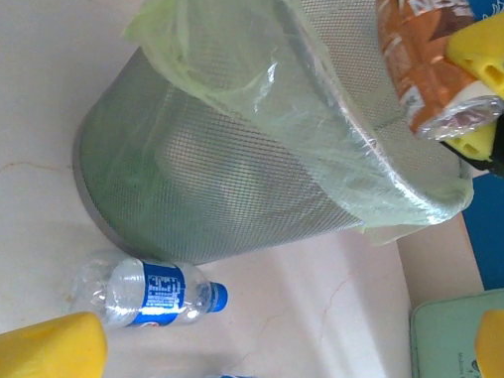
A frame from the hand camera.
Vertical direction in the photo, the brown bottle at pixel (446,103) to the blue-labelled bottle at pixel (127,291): down.
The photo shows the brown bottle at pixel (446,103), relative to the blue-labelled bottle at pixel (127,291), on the right.
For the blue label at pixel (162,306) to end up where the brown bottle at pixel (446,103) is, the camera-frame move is 18.9 cm to the right, 14.4 cm up and 11.5 cm back.
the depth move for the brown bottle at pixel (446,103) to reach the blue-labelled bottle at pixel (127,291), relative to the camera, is farther
